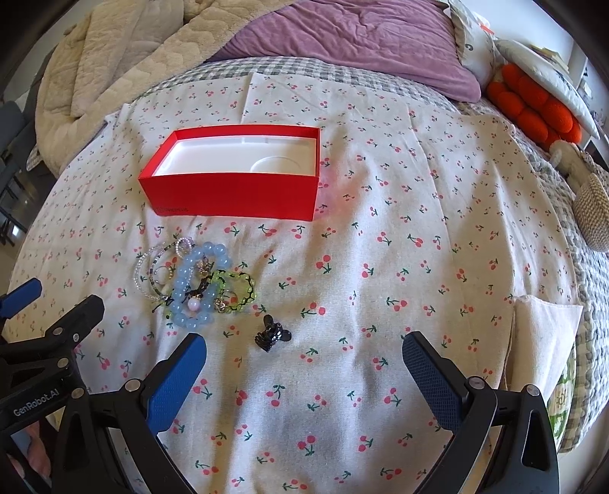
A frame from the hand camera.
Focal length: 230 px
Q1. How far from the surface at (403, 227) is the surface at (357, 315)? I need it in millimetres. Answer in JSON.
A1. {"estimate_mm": 111}

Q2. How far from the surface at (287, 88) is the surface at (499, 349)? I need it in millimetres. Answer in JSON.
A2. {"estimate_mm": 459}

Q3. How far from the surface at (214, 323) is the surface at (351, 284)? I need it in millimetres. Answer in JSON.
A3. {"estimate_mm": 120}

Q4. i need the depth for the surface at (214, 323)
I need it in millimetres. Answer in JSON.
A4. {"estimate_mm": 181}

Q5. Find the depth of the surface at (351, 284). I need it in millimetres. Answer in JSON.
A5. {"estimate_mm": 195}

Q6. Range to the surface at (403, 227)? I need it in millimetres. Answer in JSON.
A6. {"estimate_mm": 231}

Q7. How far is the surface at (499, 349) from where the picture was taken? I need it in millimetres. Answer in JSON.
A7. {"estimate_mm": 139}

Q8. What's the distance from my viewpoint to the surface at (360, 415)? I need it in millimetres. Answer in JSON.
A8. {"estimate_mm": 146}

